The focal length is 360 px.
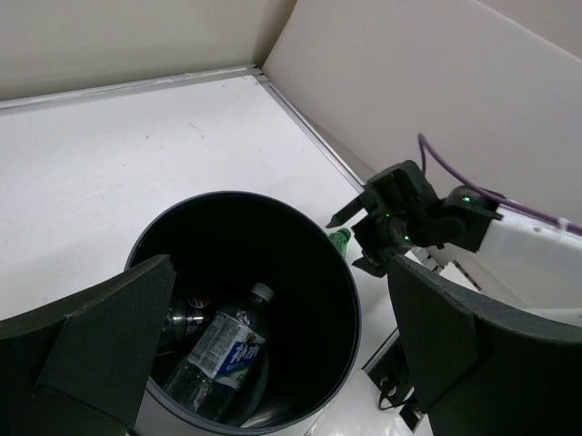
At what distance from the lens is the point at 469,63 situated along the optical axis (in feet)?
2.309

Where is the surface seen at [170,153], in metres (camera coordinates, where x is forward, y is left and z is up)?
(0.688, 0.239, 0.136)

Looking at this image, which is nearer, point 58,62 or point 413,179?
point 413,179

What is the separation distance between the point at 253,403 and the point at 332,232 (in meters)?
0.349

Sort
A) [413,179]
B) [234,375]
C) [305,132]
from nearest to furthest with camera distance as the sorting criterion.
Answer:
[234,375] → [413,179] → [305,132]

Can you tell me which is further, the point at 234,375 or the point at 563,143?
the point at 563,143

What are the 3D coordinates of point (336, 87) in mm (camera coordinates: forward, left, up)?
(907, -108, 346)

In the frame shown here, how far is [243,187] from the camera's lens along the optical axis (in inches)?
28.19

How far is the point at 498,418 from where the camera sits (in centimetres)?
7.2

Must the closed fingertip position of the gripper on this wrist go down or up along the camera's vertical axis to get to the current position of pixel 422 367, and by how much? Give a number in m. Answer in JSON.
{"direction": "down", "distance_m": 0.029}

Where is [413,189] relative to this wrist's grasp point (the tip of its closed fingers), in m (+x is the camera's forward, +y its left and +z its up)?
(0.330, -0.167, 0.062)

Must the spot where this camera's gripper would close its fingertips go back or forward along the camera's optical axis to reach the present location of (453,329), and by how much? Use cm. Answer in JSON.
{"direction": "back", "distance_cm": 6.1}

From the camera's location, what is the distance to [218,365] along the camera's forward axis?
0.422m

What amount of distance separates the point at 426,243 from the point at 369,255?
119 mm

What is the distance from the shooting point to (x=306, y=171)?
82.1 cm

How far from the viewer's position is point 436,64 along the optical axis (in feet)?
2.434

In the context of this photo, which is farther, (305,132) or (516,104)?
(305,132)

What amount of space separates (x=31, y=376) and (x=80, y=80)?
782mm

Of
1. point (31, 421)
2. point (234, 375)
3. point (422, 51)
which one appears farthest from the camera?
point (422, 51)

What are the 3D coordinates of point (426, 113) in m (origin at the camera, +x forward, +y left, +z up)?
(0.788, -0.297, 0.245)

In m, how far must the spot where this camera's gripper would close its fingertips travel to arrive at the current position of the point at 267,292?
0.341

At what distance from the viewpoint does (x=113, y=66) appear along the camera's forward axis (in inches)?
28.07

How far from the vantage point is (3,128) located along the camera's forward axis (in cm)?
57.3

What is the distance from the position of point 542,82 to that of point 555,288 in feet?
1.365

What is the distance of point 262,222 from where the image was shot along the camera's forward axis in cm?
40.4

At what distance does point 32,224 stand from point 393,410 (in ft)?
2.078

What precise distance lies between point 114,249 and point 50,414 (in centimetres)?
51.7
